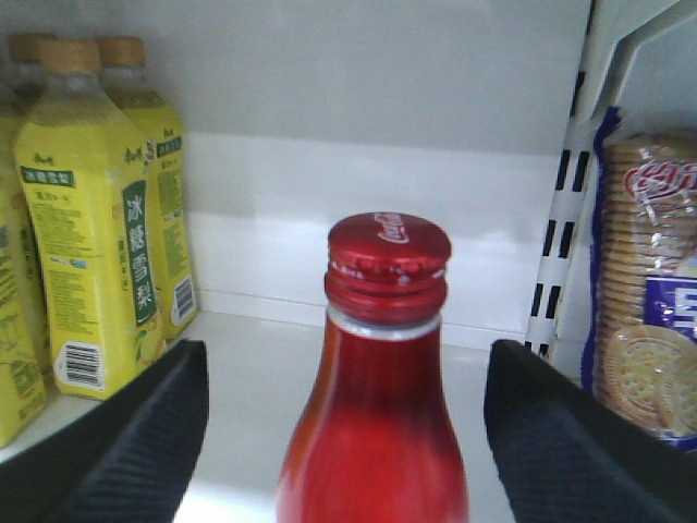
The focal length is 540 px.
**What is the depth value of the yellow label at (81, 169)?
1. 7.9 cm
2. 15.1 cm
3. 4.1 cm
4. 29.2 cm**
4

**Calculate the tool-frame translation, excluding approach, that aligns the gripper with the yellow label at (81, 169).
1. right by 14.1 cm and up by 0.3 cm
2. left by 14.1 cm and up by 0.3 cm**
2

